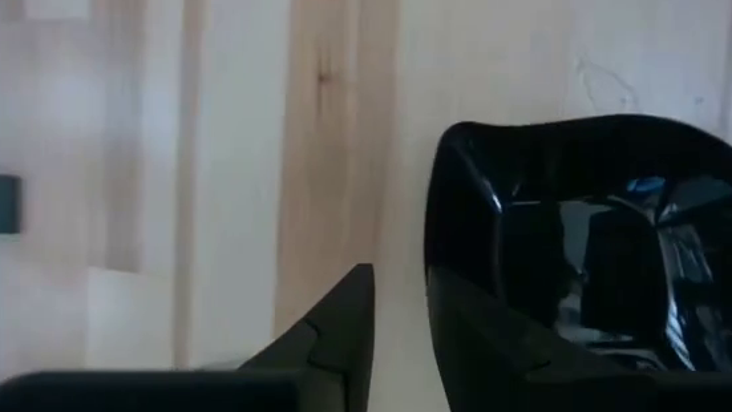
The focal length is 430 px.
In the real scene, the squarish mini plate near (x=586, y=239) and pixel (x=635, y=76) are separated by 0.048m, point to point.
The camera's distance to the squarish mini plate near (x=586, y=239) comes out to 0.120m.
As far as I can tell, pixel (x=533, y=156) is 0.121m from the camera.
